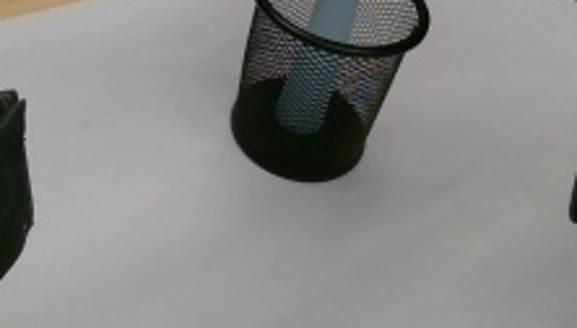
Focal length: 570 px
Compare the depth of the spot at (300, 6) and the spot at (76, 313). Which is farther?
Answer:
Comparing the spot at (76, 313) and the spot at (300, 6), the more distant object is the spot at (300, 6).
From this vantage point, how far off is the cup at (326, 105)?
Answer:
The camera depth at the cup at (326, 105) is 11.0 inches.
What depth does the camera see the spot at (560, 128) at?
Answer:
The estimated depth of the spot at (560, 128) from the camera is 16.1 inches.
